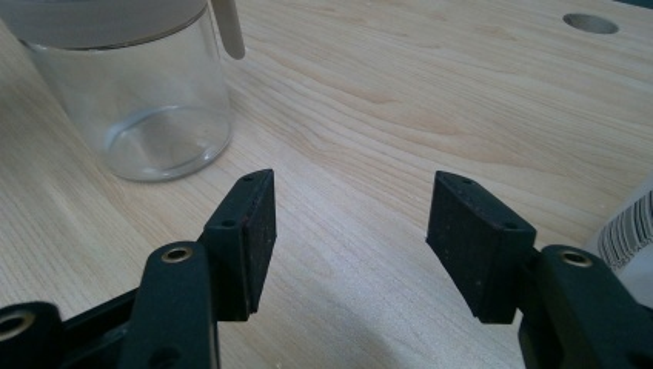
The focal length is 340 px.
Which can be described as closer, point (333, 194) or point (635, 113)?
point (333, 194)

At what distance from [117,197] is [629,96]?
34.3 centimetres

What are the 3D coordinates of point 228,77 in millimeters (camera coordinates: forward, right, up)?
(250, -73, 80)

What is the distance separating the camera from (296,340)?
0.13 m

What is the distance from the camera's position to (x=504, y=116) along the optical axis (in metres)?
0.22

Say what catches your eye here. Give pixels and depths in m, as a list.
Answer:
- jug [145, 99]: 0.148 m

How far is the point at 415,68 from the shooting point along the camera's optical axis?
0.26 metres

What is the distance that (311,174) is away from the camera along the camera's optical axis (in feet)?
0.61

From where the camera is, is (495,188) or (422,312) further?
(495,188)

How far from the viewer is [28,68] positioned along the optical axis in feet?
0.83

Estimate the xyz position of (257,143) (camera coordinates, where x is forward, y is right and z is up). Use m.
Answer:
(0.201, -0.041, 0.024)

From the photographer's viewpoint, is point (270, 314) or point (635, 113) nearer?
point (270, 314)

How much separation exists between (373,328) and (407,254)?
1.48 inches

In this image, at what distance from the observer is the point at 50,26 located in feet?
0.40

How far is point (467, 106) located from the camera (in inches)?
9.06

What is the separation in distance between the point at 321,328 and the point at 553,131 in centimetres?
19.3

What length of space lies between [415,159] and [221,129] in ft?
0.37

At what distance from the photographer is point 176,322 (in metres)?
0.05
